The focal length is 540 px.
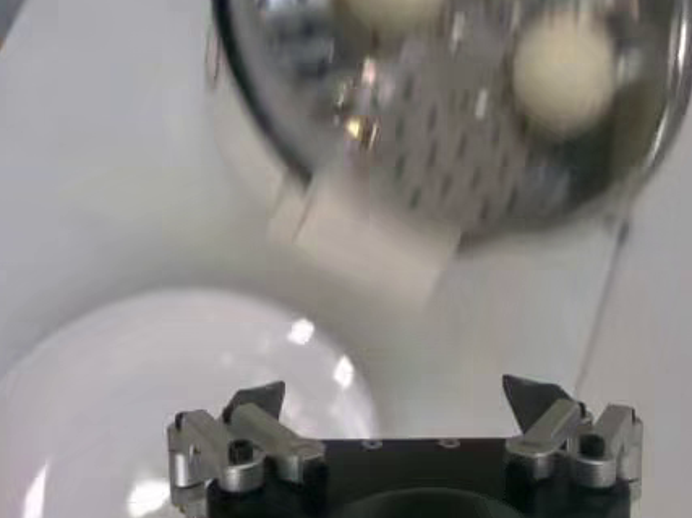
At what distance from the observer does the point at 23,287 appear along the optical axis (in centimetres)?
39.3

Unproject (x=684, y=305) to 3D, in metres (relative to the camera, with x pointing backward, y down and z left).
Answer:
(-0.487, 0.044, -0.322)

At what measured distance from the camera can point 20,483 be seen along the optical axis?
377mm

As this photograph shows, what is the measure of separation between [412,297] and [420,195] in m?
0.08

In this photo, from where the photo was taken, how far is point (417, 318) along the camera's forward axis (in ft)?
1.62

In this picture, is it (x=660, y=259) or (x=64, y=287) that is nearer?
(x=64, y=287)

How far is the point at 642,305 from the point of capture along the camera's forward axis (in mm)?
528

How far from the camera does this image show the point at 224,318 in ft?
1.37

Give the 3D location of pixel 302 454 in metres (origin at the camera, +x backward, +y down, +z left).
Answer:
(-0.151, 0.055, 0.012)

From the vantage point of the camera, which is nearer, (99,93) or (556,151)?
(556,151)

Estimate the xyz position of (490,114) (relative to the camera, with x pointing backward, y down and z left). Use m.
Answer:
(-0.360, -0.099, -0.099)

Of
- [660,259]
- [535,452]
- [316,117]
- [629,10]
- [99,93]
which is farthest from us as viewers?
[660,259]

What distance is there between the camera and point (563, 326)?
1.788ft

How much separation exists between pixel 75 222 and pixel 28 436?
15.4 cm

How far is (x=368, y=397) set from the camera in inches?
17.71

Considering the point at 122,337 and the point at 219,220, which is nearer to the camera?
the point at 122,337

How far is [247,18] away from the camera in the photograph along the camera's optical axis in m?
0.30

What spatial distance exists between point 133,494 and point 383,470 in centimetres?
32.6

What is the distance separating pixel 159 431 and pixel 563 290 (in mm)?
406

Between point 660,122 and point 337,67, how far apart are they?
20.2cm

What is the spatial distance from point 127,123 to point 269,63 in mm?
171

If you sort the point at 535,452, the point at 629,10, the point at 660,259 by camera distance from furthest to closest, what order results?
the point at 660,259 → the point at 629,10 → the point at 535,452

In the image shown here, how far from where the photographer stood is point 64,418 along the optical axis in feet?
1.27
